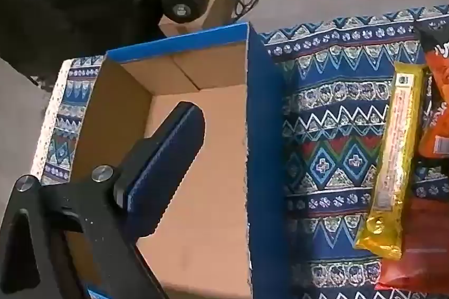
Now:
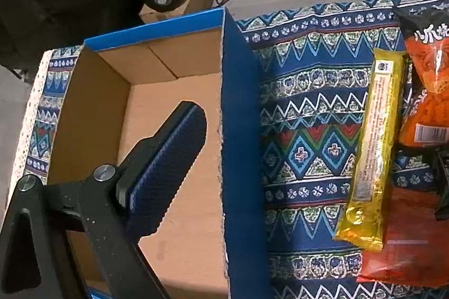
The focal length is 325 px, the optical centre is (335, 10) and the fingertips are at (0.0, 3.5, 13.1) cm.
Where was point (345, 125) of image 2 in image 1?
[366, 137]
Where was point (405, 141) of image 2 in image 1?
[424, 152]
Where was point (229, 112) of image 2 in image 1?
[253, 124]
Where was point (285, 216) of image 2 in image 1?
[305, 226]
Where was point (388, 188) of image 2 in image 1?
[408, 198]
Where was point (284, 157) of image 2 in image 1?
[306, 168]
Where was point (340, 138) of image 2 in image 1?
[361, 150]
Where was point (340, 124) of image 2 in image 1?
[361, 136]
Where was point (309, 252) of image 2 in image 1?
[329, 261]
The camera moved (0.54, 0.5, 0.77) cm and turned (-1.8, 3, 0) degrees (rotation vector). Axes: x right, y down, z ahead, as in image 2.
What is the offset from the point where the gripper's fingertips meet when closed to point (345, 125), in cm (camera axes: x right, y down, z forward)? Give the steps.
Match in image 1: (366, 137)
Lens distortion: small
With the camera's turn undone = (366, 137) rotated by (1.8, -3, 0) degrees = (349, 125)
Disparity in x = 349 - 345 = 4 px, too small to triangulate
Depth: about 32.8 cm
Right of the camera: about 1.1 cm
Down from the camera: about 12.1 cm
Offset = (right, down, depth) - fingertips = (1.1, 12.1, 32.8) - (0.0, 3.5, 13.1) = (1.1, 8.6, 19.7) cm
Is that point where the fingertips would close? no
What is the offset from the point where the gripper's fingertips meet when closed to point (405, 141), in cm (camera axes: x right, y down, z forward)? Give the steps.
Match in image 1: (424, 152)
Lens distortion: too large to triangulate
Depth: about 29.8 cm
Right of the camera: about 6.9 cm
Down from the camera: about 12.9 cm
Offset = (right, down, depth) - fingertips = (6.9, 12.9, 29.8) - (0.0, 3.5, 13.1) = (6.9, 9.4, 16.7) cm
Is that point where the fingertips would close? no
